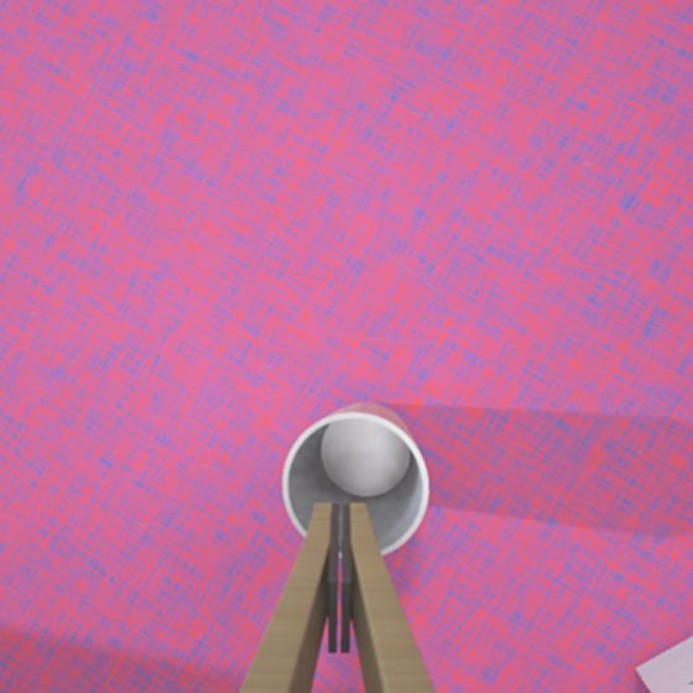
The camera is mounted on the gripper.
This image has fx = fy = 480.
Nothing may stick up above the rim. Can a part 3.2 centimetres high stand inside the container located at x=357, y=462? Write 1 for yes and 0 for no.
1
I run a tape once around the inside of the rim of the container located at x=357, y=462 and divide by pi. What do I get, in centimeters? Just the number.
4.4
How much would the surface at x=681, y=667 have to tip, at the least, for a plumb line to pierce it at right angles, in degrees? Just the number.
90
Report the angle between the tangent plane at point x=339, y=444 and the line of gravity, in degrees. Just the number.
90
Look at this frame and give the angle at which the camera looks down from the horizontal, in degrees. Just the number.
84
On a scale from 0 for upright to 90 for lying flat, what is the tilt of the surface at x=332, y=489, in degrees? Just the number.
5
